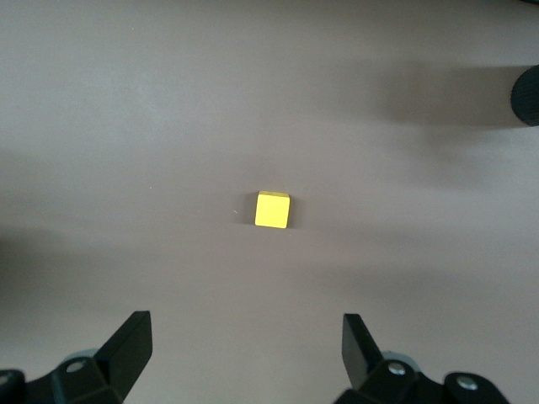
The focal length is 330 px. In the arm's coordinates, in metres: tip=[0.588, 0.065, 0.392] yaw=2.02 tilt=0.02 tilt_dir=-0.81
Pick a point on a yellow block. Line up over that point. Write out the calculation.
Yellow block: at (272, 204)
Going straight down, the gripper lands at: (267, 213)
Error right in the picture ≈ 0.008 m
Error up in the picture ≈ 0.015 m
Picture right, in the arm's axes = (cos(yaw), sin(yaw)) = (cos(2.02), sin(2.02)) = (-0.434, 0.901)
Picture up, in the arm's axes = (-sin(yaw), cos(yaw)) = (-0.901, -0.434)
Move = error right × picture right + error up × picture up = 0.008 × (-0.434, 0.901) + 0.015 × (-0.901, -0.434) = (-0.017, 0.001) m
Target = tip + move = (0.588, 0.065) + (-0.017, 0.001) = (0.571, 0.066) m
Distance to move = √((-0.017)² + 0.001²) = 0.017 m
Lined up before moving (within 0.02 m)? 0.017 < 0.02, so yes
